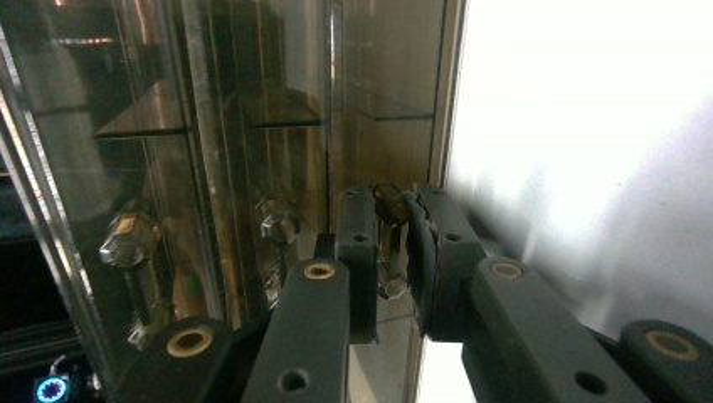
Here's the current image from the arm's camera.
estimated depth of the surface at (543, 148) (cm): 8.0
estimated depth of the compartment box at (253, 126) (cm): 8.0
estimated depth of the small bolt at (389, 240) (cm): 9.8
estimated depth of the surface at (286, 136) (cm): 8.4
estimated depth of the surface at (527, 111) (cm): 8.3
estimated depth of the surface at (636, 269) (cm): 6.6
